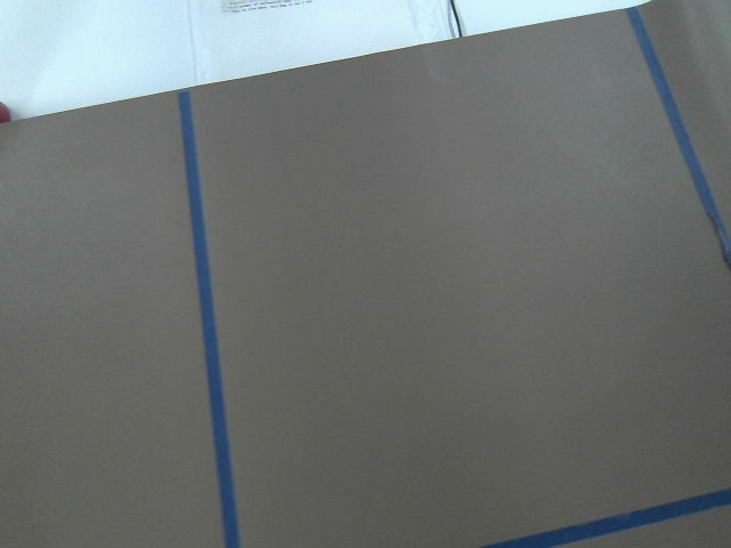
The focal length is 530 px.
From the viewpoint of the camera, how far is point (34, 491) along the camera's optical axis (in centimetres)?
37.1

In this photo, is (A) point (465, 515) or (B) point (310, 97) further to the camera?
(B) point (310, 97)

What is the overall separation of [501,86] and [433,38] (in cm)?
10.9

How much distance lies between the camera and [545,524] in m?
0.364

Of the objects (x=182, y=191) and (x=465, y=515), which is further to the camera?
(x=182, y=191)

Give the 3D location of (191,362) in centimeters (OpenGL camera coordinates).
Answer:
(-12.9, -6.3, -39.4)

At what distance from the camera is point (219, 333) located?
0.399 meters

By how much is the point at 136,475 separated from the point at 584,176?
1.340ft

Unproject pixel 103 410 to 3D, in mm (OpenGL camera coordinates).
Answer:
(-191, -97, -385)

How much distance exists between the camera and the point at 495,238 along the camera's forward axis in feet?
1.369

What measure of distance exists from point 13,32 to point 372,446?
1.794 ft

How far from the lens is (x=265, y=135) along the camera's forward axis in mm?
440

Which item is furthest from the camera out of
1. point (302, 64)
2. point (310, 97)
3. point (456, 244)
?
point (302, 64)

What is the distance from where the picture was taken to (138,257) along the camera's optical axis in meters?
0.415

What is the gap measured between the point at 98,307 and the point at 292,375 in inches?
6.22

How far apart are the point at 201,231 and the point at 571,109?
12.64 inches

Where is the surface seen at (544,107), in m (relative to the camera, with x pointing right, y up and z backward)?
(0.150, 0.142, -0.446)

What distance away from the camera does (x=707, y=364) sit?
39.2 centimetres

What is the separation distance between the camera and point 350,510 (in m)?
0.368

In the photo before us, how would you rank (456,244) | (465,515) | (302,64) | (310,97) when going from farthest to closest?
(302,64), (310,97), (456,244), (465,515)

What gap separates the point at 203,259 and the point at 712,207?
405 mm

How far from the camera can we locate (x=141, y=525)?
0.365 meters
